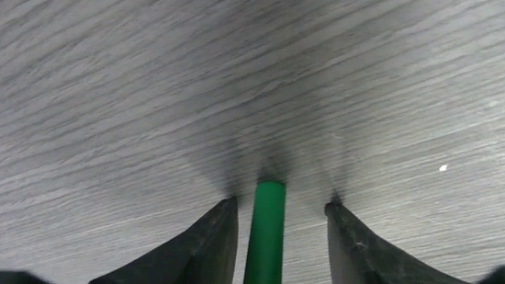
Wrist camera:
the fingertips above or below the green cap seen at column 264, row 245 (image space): above
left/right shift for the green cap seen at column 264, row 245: left by 0.5 cm
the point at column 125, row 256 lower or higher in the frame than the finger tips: lower
